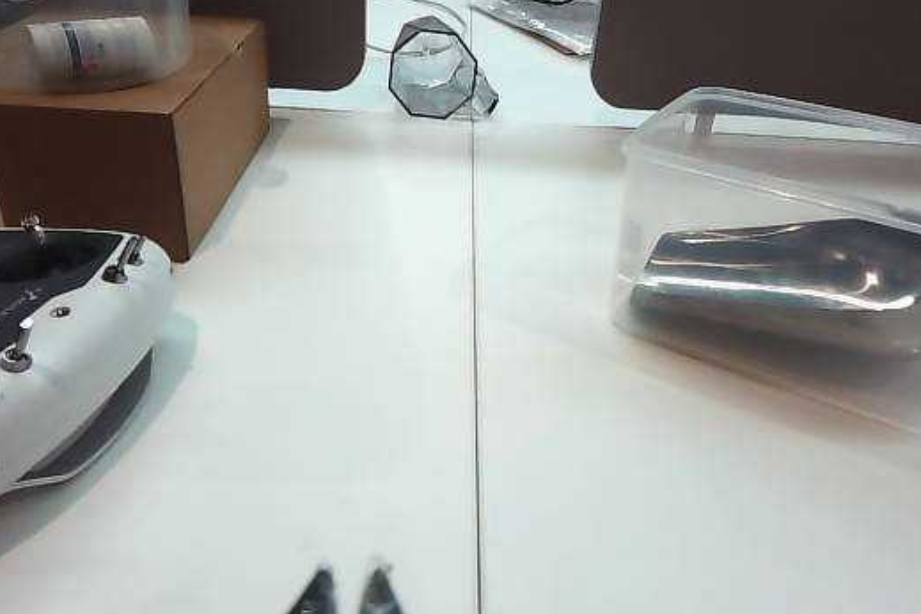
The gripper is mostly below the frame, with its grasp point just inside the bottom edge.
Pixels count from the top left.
How far must you still advance to be level with the cardboard box at column 146, row 160? Roughly is fine.
36 cm
how far left or right do the fingers have to go to be in line with the cardboard box at column 146, row 160
Roughly is fine.
15 cm left
